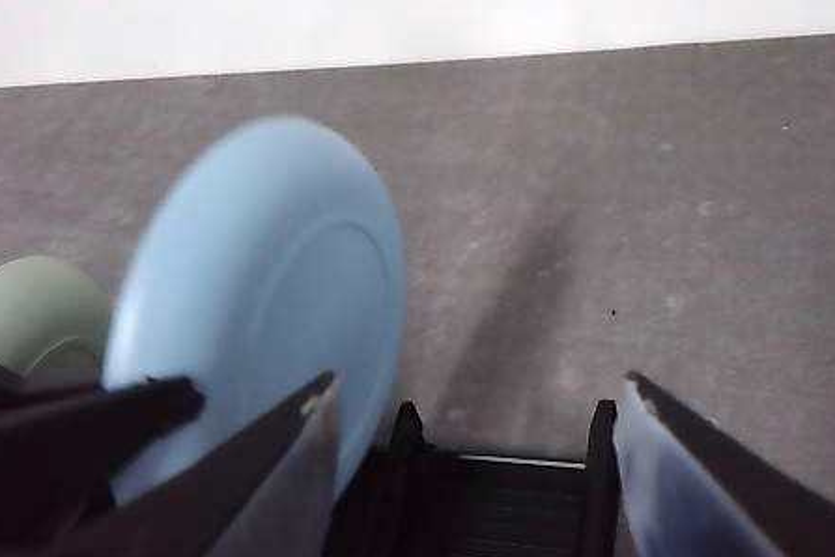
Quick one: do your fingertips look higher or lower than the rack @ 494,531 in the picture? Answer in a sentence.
The fingertips are higher in the picture.
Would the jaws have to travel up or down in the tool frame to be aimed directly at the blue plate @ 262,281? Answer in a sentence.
In the gripper frame, the vertical direction toward the blue plate @ 262,281 is down.
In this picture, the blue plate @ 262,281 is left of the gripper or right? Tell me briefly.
Left for the blue plate @ 262,281.
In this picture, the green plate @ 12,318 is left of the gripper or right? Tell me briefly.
Left for the green plate @ 12,318.
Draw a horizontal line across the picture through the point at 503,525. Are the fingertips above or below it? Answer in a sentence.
The fingertips appear above the point at 503,525 in the picture.
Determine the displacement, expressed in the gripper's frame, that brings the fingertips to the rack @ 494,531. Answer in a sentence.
Measured from the fingertips in the tool frame, the rack @ 494,531 lies 0.7 centimeters to the right, 25.4 centimeters down and 26.3 centimeters forward.
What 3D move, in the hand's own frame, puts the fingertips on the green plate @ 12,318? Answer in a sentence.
You'd move 23.1 centimeters to the left, 11.9 centimeters down and 26.0 centimeters forward.
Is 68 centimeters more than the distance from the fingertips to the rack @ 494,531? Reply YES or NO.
YES
